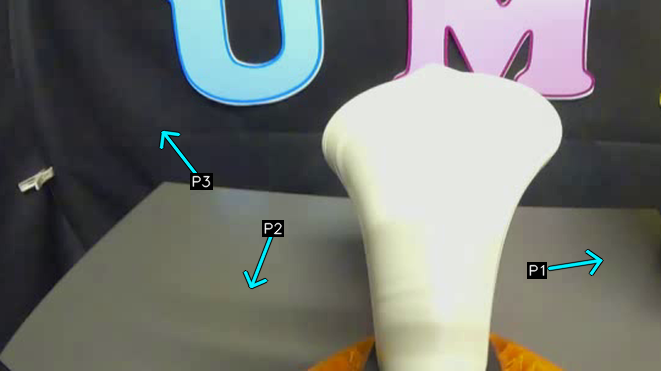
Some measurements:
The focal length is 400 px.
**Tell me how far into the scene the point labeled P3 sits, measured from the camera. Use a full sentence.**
Seen from the camera, the point labeled P3 lies at a depth of 844 millimeters.

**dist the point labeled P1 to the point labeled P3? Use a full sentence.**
Measured point to point, the point labeled P1 and the point labeled P3 are 857 millimeters apart.

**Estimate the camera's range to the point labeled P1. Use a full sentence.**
From the viewpoint of this photo, the point labeled P1 is 266 millimeters away.

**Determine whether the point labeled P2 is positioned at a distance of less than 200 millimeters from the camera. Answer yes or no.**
No.

